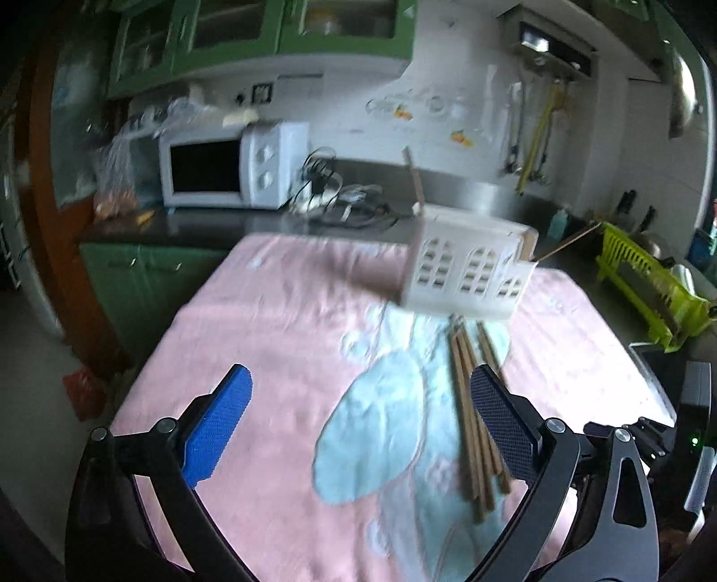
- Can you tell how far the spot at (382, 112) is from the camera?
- ~878 mm
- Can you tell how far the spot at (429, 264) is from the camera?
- ~359 mm
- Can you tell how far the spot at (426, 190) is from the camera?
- ~1026 mm
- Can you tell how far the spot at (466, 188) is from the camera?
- ~1013 mm
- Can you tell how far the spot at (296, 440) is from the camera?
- ~219 mm
